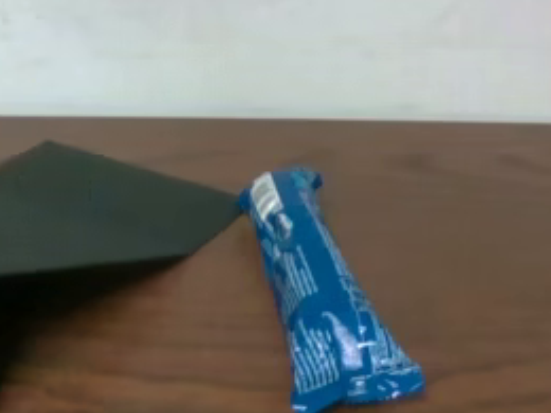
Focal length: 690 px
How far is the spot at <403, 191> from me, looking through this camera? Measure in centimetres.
49.8 cm
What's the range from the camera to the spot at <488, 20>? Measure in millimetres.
581 mm
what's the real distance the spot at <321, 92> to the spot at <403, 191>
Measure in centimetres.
15.4 cm
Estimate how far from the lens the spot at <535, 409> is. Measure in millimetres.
315 mm
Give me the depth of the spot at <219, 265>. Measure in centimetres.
41.1 cm
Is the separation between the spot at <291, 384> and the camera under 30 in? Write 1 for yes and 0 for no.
1
